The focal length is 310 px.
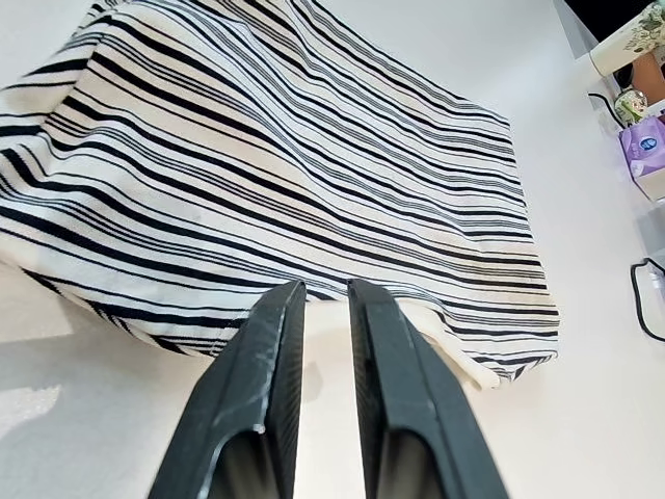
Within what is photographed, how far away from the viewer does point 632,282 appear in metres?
0.398

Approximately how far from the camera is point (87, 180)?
0.404 feet

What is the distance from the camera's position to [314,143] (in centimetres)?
19.7

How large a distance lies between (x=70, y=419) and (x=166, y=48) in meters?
0.166

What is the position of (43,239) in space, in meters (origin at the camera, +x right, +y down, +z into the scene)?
(-0.102, -0.010, 0.111)

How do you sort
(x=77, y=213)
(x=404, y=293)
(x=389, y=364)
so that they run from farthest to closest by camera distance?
(x=404, y=293), (x=77, y=213), (x=389, y=364)

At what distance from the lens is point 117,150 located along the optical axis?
0.132m

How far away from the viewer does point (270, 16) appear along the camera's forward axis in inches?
8.05

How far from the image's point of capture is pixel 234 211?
0.153 meters

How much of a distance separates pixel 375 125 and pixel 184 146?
14.3 cm

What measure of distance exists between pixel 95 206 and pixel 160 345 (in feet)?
0.195

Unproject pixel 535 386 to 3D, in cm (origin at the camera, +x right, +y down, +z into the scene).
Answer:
(15.3, 8.9, 23.7)

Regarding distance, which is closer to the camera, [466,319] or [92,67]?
[92,67]

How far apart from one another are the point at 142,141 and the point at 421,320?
161 millimetres

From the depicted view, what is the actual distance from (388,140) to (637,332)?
37.7cm

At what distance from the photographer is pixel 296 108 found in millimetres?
198

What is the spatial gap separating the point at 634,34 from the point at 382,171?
0.809m

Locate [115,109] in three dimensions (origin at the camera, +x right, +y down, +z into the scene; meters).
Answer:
(-0.094, -0.069, 0.137)

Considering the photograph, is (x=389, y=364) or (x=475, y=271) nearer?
(x=389, y=364)

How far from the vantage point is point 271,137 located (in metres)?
0.174

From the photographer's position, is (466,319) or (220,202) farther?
(466,319)

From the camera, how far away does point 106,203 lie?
12.5 centimetres

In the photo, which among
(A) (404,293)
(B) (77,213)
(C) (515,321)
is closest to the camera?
(B) (77,213)
